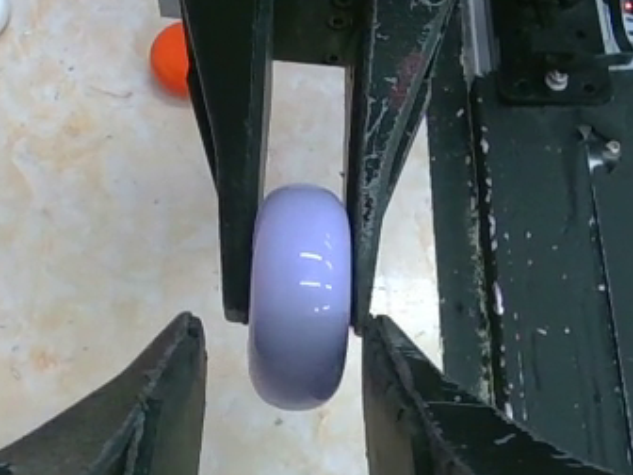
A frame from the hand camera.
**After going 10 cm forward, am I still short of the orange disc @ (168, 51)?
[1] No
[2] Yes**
[2] Yes

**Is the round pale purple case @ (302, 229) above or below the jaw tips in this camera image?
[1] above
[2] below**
[1] above

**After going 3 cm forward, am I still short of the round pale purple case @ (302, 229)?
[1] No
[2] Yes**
[1] No

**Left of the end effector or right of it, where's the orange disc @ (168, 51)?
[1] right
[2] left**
[2] left

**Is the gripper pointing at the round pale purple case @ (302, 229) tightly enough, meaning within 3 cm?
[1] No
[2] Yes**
[2] Yes

